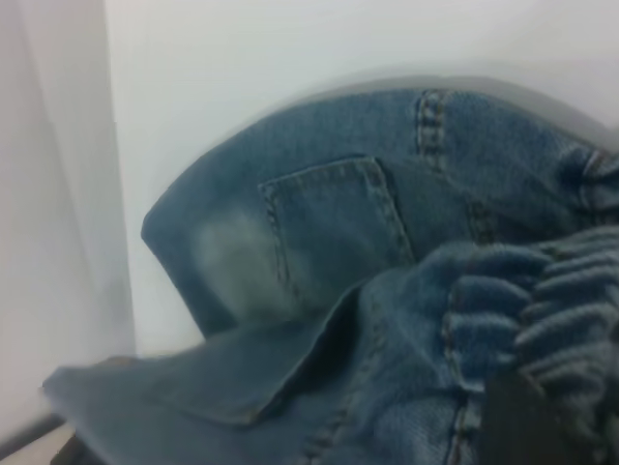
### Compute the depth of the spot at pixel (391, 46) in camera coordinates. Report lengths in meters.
0.210

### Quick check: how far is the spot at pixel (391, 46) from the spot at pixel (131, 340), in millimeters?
872

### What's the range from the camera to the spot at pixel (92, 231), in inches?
28.0

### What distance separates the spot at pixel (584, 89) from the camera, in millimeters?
167

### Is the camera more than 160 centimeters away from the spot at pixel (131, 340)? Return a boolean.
False

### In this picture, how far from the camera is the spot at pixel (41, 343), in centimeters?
84.8

